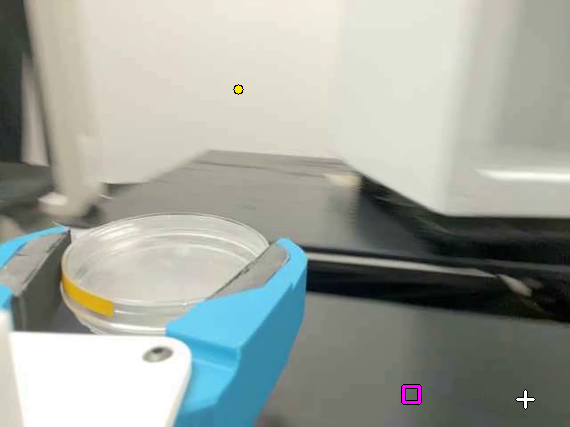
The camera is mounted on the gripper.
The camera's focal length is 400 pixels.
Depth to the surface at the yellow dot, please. 95.5 centimetres.
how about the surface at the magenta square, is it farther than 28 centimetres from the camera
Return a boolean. False
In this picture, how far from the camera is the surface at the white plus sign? 18.4 centimetres.
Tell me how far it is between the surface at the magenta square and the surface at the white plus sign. 5.3 centimetres.
